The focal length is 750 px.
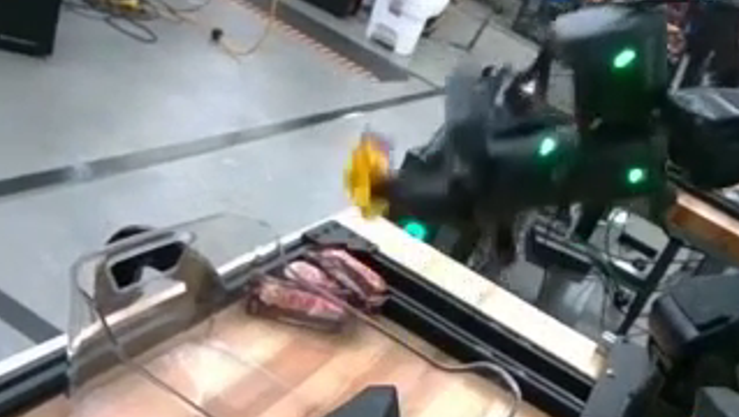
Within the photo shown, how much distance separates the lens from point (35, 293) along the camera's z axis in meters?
1.973

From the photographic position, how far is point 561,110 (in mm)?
519

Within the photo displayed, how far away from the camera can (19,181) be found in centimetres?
242.1

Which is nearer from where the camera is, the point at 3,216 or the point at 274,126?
the point at 3,216

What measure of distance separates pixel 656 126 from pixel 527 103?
0.089 m

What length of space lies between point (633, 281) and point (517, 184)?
7.942 feet

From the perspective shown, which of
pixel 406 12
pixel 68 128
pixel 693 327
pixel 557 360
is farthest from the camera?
pixel 406 12

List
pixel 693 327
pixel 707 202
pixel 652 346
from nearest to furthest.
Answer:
pixel 693 327 → pixel 652 346 → pixel 707 202

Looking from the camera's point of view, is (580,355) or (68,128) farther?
(68,128)

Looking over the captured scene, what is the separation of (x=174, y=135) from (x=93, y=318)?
263.1cm

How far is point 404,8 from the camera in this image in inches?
208.09

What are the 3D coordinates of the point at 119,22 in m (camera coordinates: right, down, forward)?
(-1.195, -0.896, 4.023)

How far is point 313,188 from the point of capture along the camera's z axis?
310.8cm

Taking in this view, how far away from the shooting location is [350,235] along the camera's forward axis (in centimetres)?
80.4

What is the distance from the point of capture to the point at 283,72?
4.241m

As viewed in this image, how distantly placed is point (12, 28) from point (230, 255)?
2962 mm

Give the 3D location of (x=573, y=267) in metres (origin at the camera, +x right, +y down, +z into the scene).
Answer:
(0.757, 0.216, 2.704)

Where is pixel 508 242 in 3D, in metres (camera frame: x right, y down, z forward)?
(0.109, 0.026, 0.579)

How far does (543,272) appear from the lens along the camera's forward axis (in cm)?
276.8

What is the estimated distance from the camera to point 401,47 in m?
5.438

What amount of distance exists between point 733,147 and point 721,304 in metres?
0.161

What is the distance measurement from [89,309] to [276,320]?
161 mm
